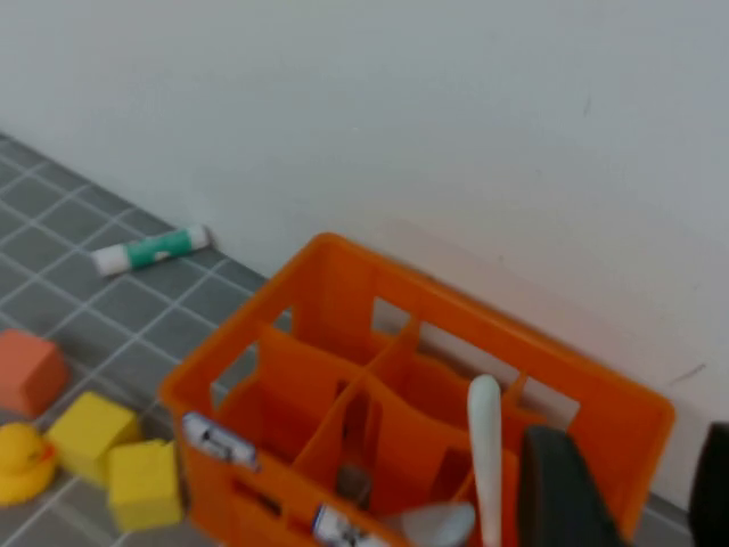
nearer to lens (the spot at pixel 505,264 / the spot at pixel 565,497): the spot at pixel 565,497
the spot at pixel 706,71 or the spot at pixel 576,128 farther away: the spot at pixel 576,128
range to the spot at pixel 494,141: 36 cm
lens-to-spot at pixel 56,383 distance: 44 cm
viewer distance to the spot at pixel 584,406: 38 cm
